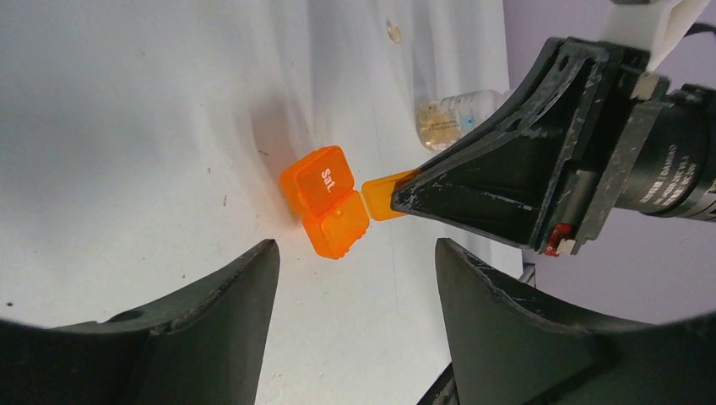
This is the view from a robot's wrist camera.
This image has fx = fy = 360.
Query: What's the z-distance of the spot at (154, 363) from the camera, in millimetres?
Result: I'd estimate 60 mm.
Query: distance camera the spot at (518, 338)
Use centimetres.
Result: It's 7.1 cm away.
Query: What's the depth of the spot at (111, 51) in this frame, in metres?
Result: Around 0.147 m.
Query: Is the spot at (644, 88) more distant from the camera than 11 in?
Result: No.
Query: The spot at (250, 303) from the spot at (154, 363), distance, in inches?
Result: They're about 1.9 in apart.
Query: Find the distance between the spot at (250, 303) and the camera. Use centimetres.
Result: Depth: 11.0 cm.
